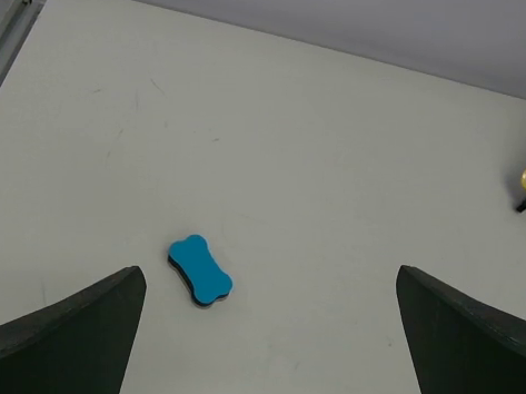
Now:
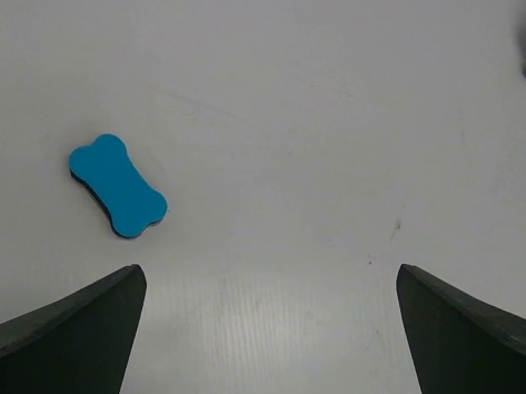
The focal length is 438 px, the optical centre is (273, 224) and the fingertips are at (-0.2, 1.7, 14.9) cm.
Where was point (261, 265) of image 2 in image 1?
[300, 337]
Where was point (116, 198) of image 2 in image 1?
[197, 275]
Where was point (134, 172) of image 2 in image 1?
[211, 259]
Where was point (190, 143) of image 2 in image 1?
[251, 245]
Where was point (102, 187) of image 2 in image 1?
[189, 267]
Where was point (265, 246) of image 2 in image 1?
[303, 323]
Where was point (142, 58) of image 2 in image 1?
[221, 189]
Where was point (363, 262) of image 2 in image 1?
[383, 343]
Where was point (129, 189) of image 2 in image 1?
[207, 271]
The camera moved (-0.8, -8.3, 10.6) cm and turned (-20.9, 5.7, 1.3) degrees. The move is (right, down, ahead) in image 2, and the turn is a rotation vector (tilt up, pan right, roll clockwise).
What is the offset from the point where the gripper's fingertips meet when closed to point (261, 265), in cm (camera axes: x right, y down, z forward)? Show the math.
Match in image 1: (300, 337)
Lens distortion: small
With the camera's turn undone = (300, 337) rotated by (20.9, -5.7, -1.3) degrees = (256, 174)
Parallax in y = 174 - 265 = -91 px
Pixels from centre = 174 - 224 = -50 px
Depth = (focal length * move down - pixels from centre * move ahead) / parallax = (438 * (-8.3) - (-50) * 10.6) / (-91) = (-3635.4 - (-530)) / (-91) = -3105.4 / (-91) = 34.1 cm
Right of the camera = (x - centre x) * depth / focal length = (261 - 273) * 34.1 / 438 = -0.9 cm
Down from the camera = (y - centre y) * depth / focal length = (265 - 224) * 34.1 / 438 = 3.2 cm
Offset = (right, down, depth) - fingertips = (-0.9, 3.2, 34.1) - (-0.2, 1.7, 14.9) = (-0.7, 1.5, 19.2) cm
Is that point where the fingertips would close? no
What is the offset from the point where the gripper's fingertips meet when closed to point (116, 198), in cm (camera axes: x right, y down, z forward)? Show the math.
Match in image 1: (197, 275)
Lens distortion: small
With the camera's turn undone = (197, 275) rotated by (20.9, -5.7, -1.3) degrees = (148, 114)
Parallax in y = 114 - 198 = -84 px
Pixels from centre = 114 - 224 = -110 px
Depth = (focal length * move down - pixels from centre * move ahead) / parallax = (438 * (-8.3) - (-110) * 10.6) / (-84) = (-3635.4 - (-1166)) / (-84) = -2469.4 / (-84) = 29.4 cm
Right of the camera = (x - centre x) * depth / focal length = (116 - 273) * 29.4 / 438 = -10.5 cm
Down from the camera = (y - centre y) * depth / focal length = (198 - 224) * 29.4 / 438 = -1.7 cm
Offset = (right, down, depth) - fingertips = (-10.5, -1.7, 29.4) - (-0.2, 1.7, 14.9) = (-10.3, -3.4, 14.5) cm
Is that point where the fingertips would close? no
